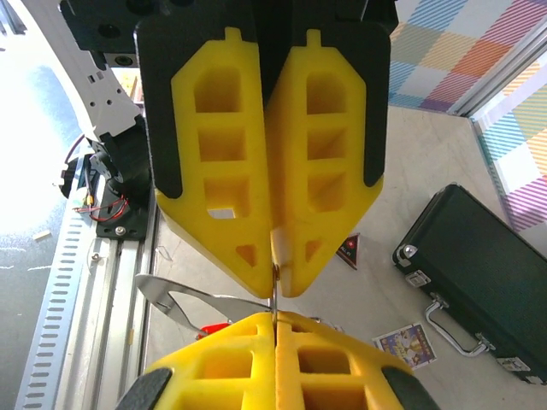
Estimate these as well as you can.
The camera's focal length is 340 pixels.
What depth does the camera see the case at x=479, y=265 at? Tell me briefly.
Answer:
Roughly 559 millimeters.
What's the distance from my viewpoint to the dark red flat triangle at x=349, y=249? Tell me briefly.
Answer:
581 millimeters, roughly.
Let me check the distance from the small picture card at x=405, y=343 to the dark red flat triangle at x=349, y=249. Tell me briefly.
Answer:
The distance is about 169 millimeters.
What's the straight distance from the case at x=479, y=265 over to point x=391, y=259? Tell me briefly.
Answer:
Roughly 139 millimeters.
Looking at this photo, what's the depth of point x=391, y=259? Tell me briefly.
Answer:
Close to 600 millimeters.
